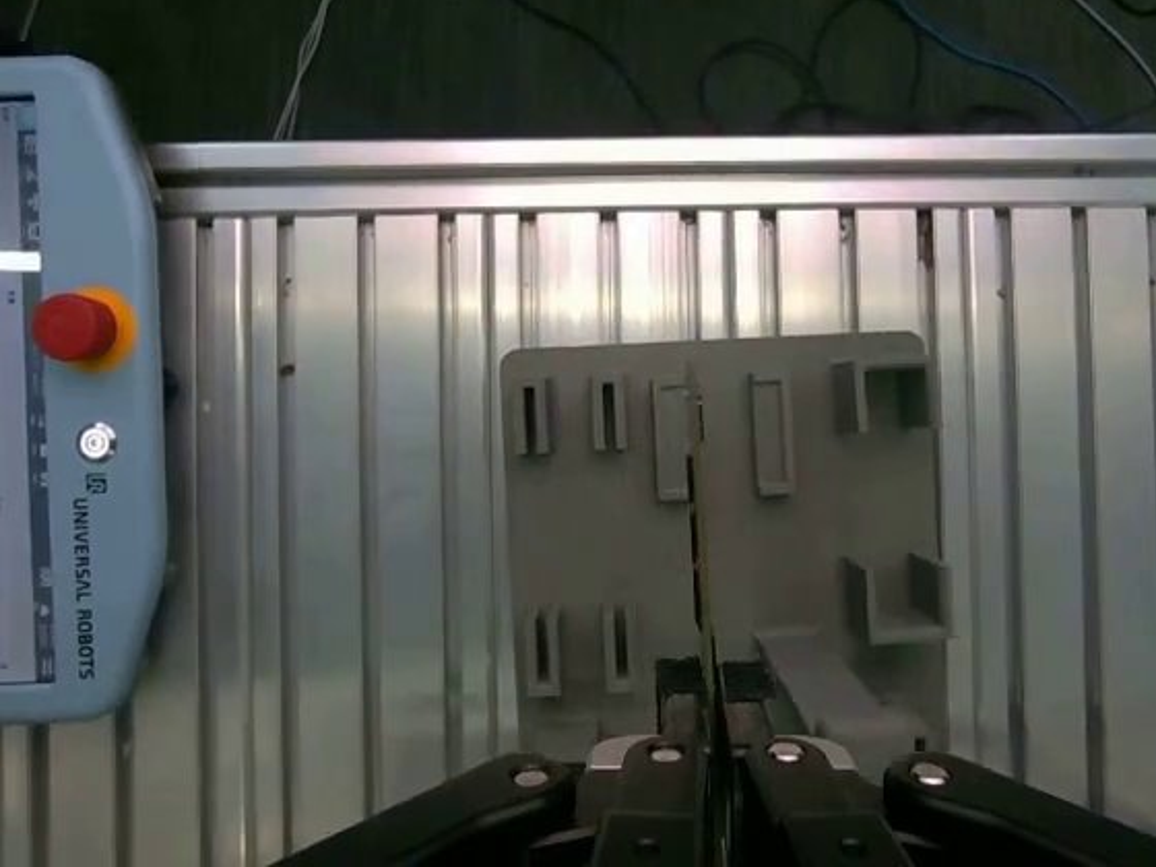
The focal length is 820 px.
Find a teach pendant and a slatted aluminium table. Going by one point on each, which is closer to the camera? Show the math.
Teach pendant: pixel (75, 393), depth ≈ 35.6 cm
Slatted aluminium table: pixel (1076, 498), depth ≈ 40.8 cm
Depths: 35.6 < 40.8
Answer: teach pendant
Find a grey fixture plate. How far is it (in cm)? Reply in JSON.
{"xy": [620, 558], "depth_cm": 39.3}
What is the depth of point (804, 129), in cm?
127.6
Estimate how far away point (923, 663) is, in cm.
39.7
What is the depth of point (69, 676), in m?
0.356
